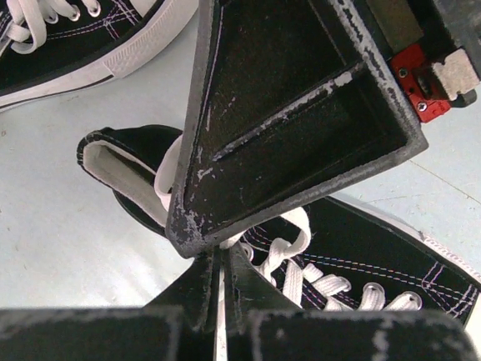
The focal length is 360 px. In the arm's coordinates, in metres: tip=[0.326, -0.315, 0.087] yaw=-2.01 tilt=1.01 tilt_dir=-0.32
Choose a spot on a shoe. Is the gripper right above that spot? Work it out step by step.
Shoe: pixel (7, 53)
Going straight down, the gripper lands at: (248, 243)
Error right in the picture: about -0.145 m
Error up in the picture: about 0.119 m
Picture right, in the arm's axes = (cos(yaw), sin(yaw)) = (cos(-2.01), sin(-2.01)) = (-0.425, -0.905)
Picture up, in the arm's axes = (-sin(yaw), cos(yaw)) = (0.905, -0.425)
Move = error right * picture right + error up * picture up = -0.145 * (-0.425, -0.905) + 0.119 * (0.905, -0.425) = (0.169, 0.081) m
Target = tip + move = (0.326, -0.315) + (0.169, 0.081) = (0.495, -0.234) m
Distance to move = sqrt(0.169^2 + 0.081^2) = 0.187 m
Lined up (within 0.02 m)? 0.187 >= 0.02, so no
